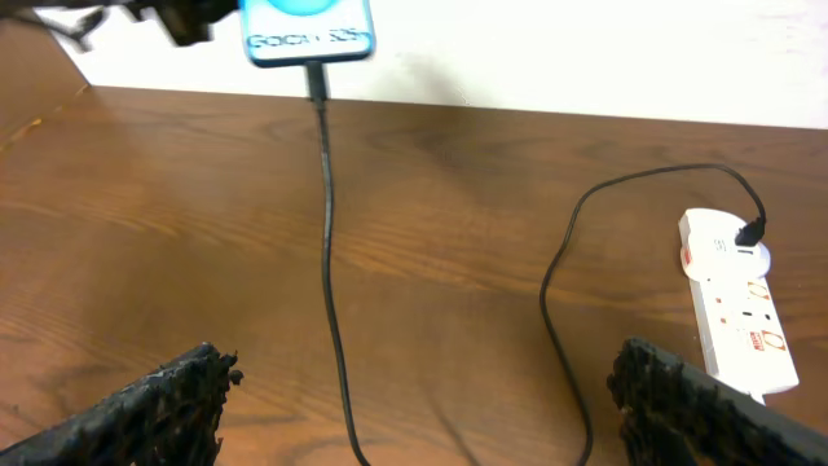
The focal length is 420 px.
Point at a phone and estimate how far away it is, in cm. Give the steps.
Position in the image: (298, 31)
Opposite edges: (243, 33), (373, 33)
Size in the image = 373 - 243 = 130 px
Actual size ≈ 7.3 cm
Depth = focal length × actual size / size in the image = 420 × 7.3 / 130 = 23.6 cm
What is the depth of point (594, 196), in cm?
54.6
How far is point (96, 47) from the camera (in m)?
0.841
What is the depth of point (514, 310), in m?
0.456
